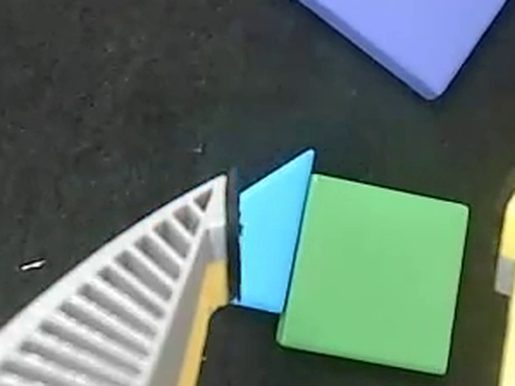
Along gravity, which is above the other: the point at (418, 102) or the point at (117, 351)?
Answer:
point at (117, 351)
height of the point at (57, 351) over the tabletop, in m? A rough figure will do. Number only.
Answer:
0.07
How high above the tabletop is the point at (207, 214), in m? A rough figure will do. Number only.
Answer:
0.05
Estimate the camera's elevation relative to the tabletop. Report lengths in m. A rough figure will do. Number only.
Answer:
0.17
